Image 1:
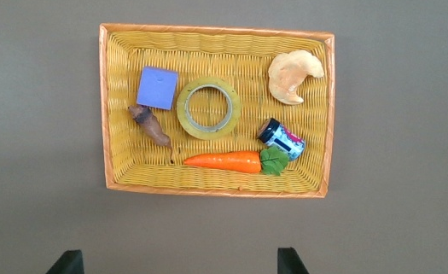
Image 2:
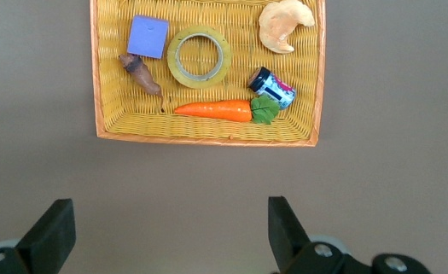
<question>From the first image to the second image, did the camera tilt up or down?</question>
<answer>down</answer>
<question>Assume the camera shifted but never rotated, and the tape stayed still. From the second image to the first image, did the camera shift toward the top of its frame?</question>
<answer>yes</answer>
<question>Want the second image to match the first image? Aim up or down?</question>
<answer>up</answer>
